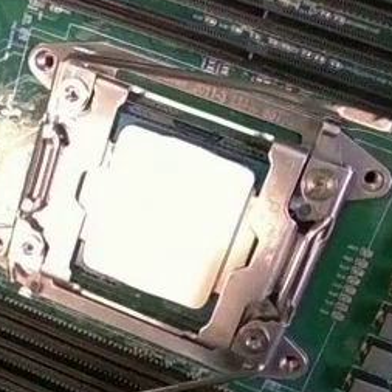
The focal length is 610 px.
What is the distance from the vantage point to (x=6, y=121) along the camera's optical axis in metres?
0.175

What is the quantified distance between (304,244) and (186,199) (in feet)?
0.108

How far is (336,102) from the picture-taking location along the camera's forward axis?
15.9cm

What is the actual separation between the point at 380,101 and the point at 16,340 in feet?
0.407

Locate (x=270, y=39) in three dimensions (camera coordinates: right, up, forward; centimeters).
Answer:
(1.8, 3.9, 15.9)

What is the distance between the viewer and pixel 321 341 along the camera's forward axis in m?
0.171

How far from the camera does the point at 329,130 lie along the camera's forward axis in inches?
6.24

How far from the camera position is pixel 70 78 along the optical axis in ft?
0.539

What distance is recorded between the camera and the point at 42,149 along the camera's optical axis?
170 mm

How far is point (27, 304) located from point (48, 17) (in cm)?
8.4

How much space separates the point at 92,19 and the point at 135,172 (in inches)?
1.68

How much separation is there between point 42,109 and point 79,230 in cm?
3.6

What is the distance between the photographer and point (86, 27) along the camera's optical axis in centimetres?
16.7

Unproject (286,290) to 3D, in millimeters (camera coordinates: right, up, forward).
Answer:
(24, -25, 164)

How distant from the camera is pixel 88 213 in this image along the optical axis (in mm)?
168

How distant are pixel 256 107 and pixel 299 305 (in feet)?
0.182

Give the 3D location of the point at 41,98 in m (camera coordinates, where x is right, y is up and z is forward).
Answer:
(-0.044, 0.027, 0.172)

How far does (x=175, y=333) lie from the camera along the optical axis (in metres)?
0.172
